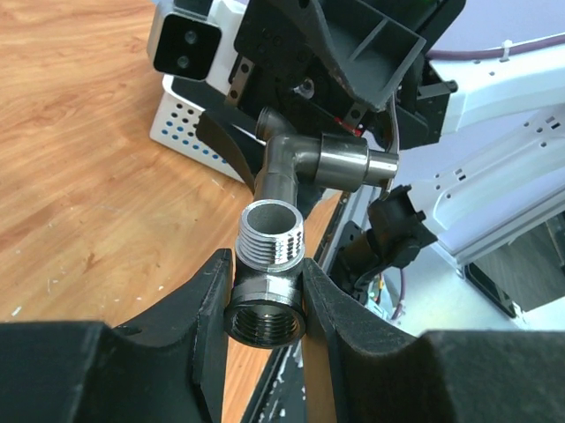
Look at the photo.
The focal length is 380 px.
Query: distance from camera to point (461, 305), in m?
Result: Approx. 0.754 meters
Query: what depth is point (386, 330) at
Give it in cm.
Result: Approx. 7.8 centimeters
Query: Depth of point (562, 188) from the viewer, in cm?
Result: Approx. 72.3 centimeters
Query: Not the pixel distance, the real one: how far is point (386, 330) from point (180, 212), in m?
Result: Approx. 0.405 meters
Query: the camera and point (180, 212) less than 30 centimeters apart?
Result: No
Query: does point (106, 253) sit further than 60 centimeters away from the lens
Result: No
